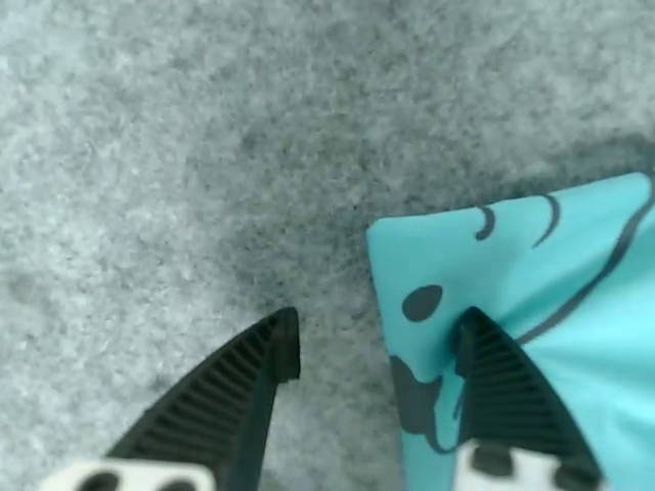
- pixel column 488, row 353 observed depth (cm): 10.3
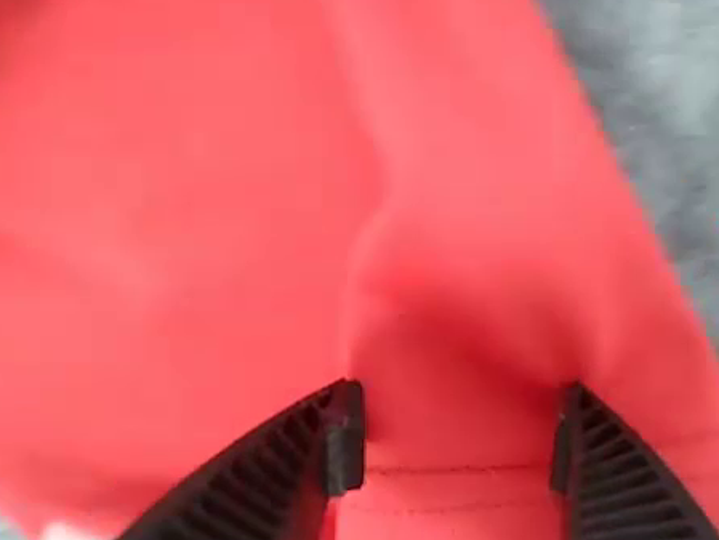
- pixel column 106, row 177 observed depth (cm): 13.1
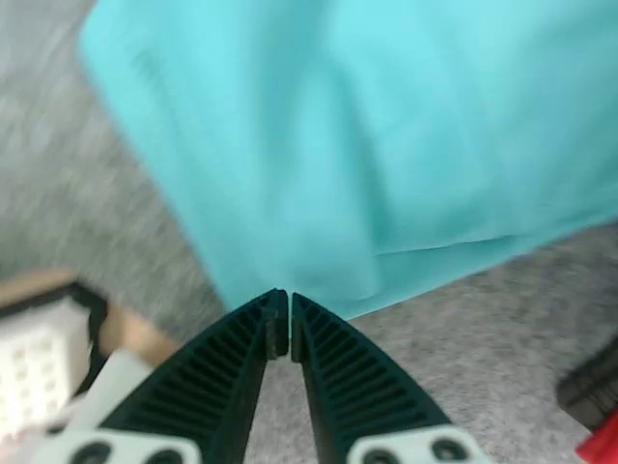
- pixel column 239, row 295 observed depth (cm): 15.8
